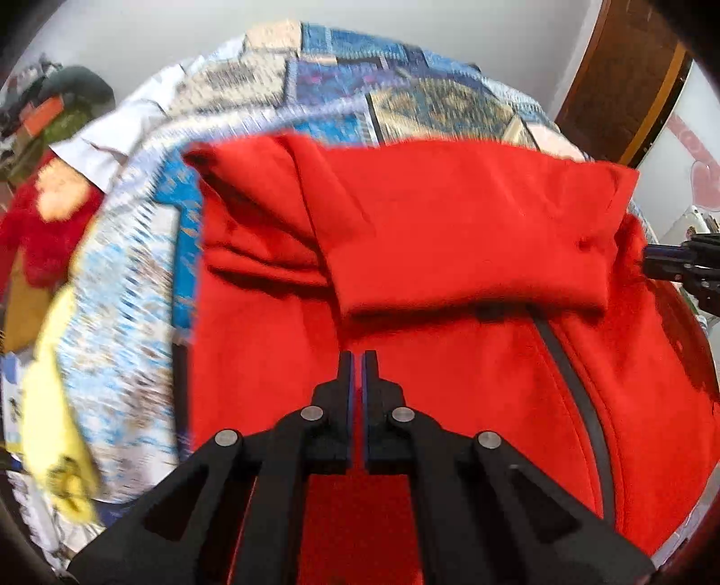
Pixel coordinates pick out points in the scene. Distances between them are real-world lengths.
spatial distance the point at 540,425 to the point at 507,302: 3 inches.
the point at 299,126 camera distance: 11 inches.
d(the point at 154,388, the point at 299,126): 12 inches.
